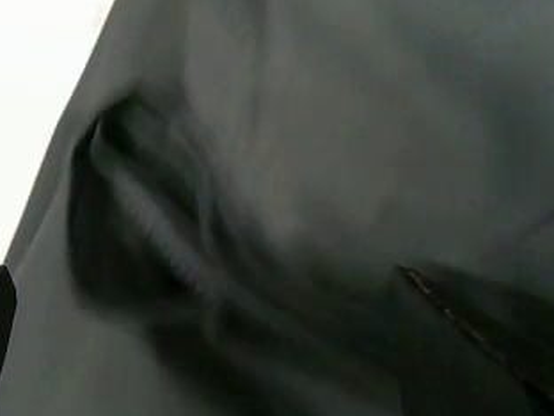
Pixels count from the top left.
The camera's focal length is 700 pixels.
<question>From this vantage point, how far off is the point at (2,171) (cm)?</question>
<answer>23.2</answer>
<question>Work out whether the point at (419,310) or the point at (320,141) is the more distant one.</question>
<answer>point at (320,141)</answer>
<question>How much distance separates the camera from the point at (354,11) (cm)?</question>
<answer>16.2</answer>
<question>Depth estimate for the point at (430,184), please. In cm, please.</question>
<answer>15.9</answer>
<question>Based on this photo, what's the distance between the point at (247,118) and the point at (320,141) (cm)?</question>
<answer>2.1</answer>
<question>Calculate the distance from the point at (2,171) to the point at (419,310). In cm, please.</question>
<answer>16.0</answer>
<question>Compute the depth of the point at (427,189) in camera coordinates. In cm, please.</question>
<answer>16.0</answer>
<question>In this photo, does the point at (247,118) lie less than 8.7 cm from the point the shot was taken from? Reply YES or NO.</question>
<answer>NO</answer>
